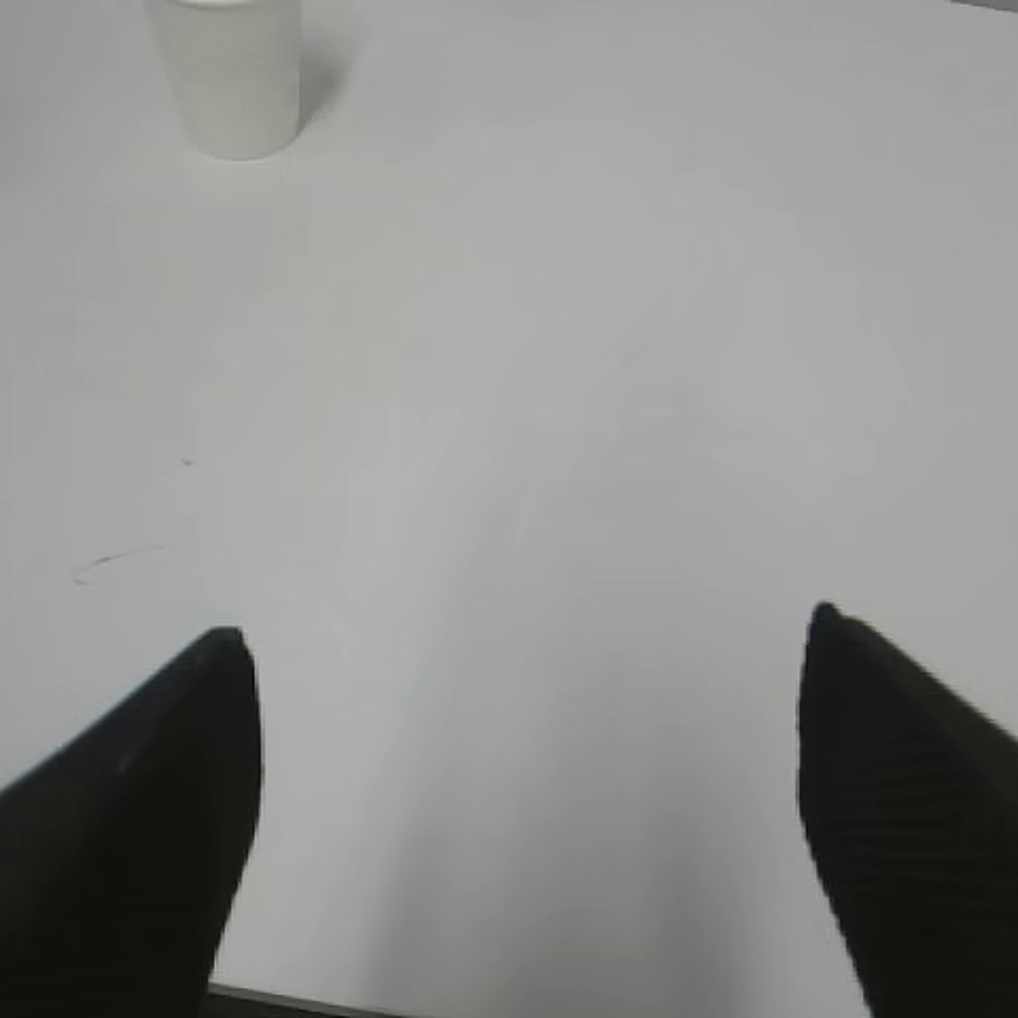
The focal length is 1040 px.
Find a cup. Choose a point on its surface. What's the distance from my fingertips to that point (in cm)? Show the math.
Where the fingertips would meet: pixel (531, 688), depth ≈ 12.1 cm
Cup: pixel (230, 75), depth ≈ 44.8 cm
Forward = object depth - fingertip depth = 44.8 - 12.1 = 32.7 cm
Right of the fingertips ≈ -13.2 cm
Down from the fingertips ≈ -19.4 cm
Total distance = sqrt(forward^2 + right^2 + down^2) = sqrt(32.7^2 + (-13.2)^2 + (-19.4)^2) = 40.2 cm
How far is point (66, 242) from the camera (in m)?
0.45
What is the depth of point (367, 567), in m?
0.37
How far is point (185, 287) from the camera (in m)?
0.44
